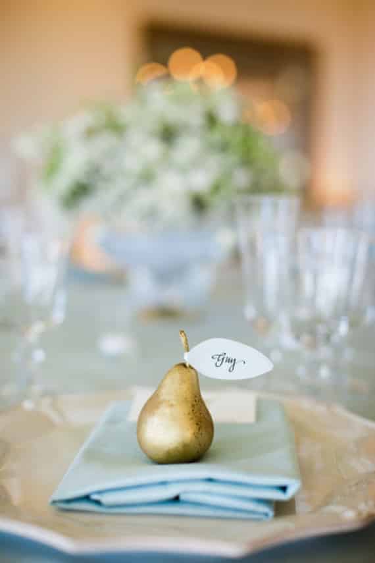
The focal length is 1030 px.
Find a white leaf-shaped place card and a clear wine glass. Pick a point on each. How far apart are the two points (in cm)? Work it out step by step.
White leaf-shaped place card: pixel (227, 359), depth ≈ 76.0 cm
Clear wine glass: pixel (264, 259), depth ≈ 113.6 cm
Gap in the image plane ≈ 9.9 cm
Depth gap = 113.6 − 76.0 = 37.6 cm
Distance = √(gap in the image plane² + depth gap²) = √(9.9² + 37.6²) = 38.9 cm
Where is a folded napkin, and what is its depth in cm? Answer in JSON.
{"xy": [185, 486], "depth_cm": 73.0}
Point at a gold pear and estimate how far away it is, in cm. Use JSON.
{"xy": [176, 417], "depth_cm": 76.3}
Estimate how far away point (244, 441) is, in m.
0.801
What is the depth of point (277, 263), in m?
1.119
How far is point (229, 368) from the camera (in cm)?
75.9
